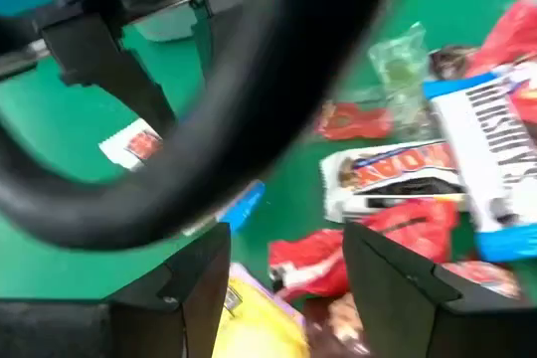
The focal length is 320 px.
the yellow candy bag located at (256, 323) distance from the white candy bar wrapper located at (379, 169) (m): 0.099
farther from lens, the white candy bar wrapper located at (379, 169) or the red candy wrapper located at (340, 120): red candy wrapper
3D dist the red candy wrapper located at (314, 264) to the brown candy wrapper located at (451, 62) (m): 0.140
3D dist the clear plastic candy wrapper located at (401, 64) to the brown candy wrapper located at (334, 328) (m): 0.164
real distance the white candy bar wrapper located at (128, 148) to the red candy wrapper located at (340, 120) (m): 0.144
